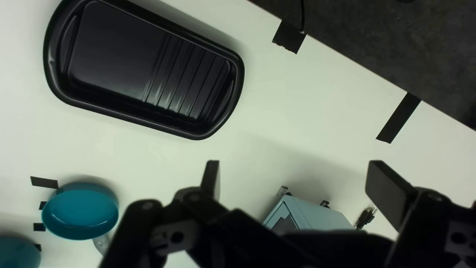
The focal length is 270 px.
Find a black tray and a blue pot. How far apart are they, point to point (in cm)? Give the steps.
Black tray: at (148, 67), depth ≈ 39.6 cm
Blue pot: at (17, 253), depth ≈ 44.9 cm
Offset in the image plane ≈ 37.5 cm
Depth offset = 44.9 - 39.6 = 5.3 cm
Straight-line distance = sqrt(offset in the image plane^2 + depth offset^2) = sqrt(37.5^2 + 5.3^2) = 37.9 cm
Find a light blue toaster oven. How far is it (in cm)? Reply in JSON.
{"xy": [316, 214], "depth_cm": 58.0}
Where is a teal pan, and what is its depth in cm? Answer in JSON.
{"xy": [79, 214], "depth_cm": 47.8}
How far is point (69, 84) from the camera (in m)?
0.370
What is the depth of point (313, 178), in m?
0.609
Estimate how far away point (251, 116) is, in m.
0.484
